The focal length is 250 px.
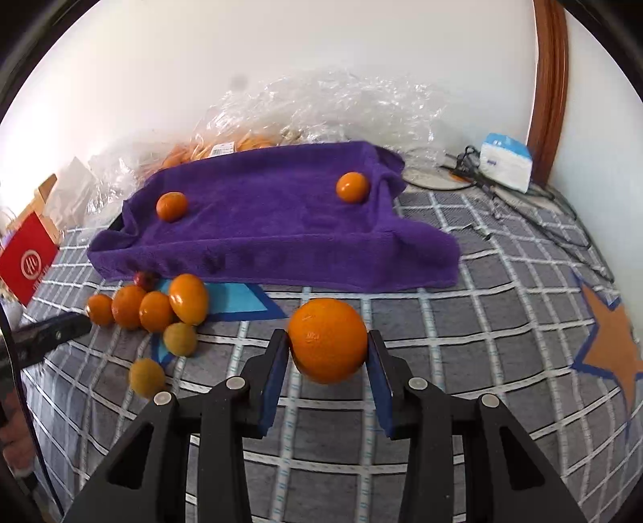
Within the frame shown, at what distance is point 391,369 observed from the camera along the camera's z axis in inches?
3.27

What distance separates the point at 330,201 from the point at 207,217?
13.9 cm

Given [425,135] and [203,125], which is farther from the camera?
[203,125]

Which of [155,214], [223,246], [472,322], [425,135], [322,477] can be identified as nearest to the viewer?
[322,477]

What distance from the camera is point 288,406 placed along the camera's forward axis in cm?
12.4

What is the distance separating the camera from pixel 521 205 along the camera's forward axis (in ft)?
0.84

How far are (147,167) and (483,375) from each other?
0.53 metres

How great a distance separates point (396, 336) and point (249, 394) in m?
0.11

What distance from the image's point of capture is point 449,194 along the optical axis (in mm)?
256

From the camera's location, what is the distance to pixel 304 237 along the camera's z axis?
0.17m

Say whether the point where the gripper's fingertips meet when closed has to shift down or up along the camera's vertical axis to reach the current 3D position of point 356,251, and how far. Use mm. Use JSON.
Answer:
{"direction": "up", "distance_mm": 52}

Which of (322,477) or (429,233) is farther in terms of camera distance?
(429,233)

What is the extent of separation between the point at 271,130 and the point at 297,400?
1.346 feet

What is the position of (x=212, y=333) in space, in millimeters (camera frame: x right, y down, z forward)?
(-82, 43, 162)

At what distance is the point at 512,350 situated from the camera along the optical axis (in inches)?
5.03

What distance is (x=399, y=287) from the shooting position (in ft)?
0.57

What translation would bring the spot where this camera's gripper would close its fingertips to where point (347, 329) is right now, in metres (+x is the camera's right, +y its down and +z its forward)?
(0.008, -0.013, -0.027)

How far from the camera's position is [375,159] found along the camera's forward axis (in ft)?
0.86

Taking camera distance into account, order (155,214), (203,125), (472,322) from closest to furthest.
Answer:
(472,322)
(155,214)
(203,125)

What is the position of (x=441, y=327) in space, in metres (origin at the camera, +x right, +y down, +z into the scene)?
(0.078, 0.036, 0.151)

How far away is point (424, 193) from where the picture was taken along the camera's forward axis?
262 mm

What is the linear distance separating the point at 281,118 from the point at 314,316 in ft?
1.29

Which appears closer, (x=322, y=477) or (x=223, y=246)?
(x=322, y=477)

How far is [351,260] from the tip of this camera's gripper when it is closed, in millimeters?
63

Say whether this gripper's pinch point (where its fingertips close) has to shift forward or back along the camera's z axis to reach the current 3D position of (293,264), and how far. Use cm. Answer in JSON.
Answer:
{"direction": "forward", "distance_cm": 4.6}

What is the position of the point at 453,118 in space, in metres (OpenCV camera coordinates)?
(0.248, -0.305, 0.367)

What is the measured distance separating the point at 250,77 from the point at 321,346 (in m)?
0.49
